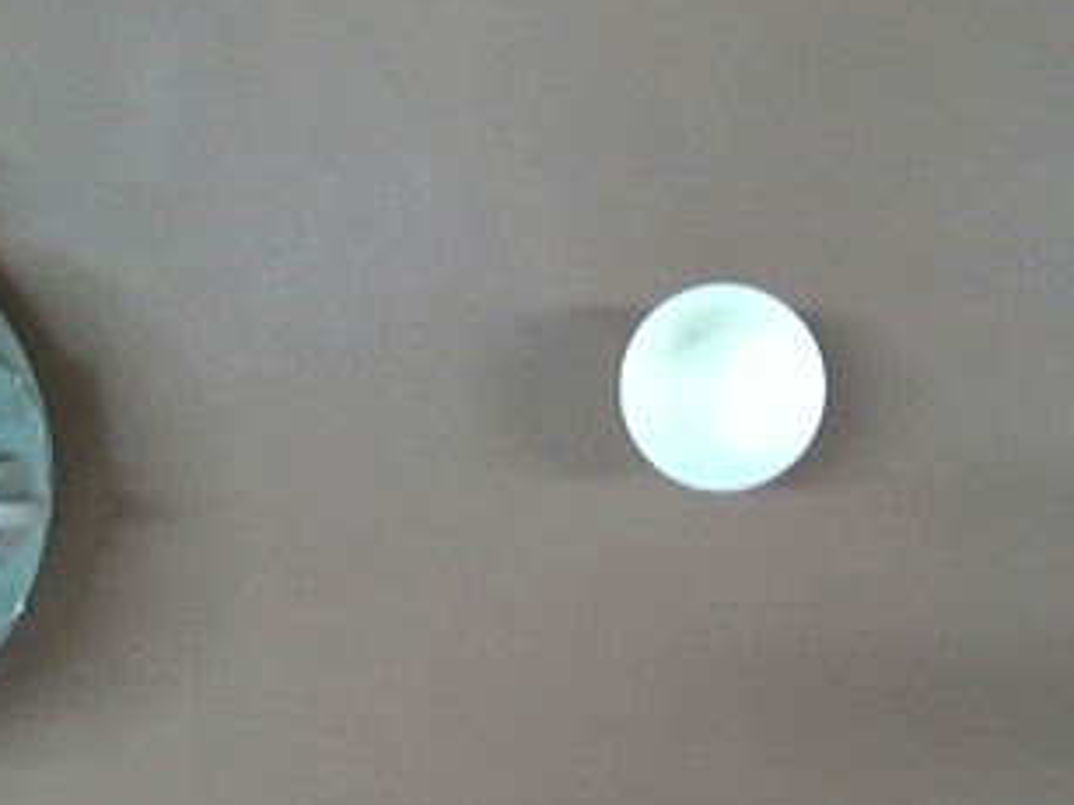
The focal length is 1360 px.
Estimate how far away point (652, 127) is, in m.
0.583
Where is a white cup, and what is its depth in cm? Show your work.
Pixel: (725, 386)
Edge pixels: (722, 285), (722, 491)
Size in pixels = 491 - 285 = 206 px
True size ~ 7.8 cm
Distance = focal length * true size / size in pixels = 1360 * 7.8 / 206 = 51.5 cm
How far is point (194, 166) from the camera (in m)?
0.599
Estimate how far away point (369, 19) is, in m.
0.586
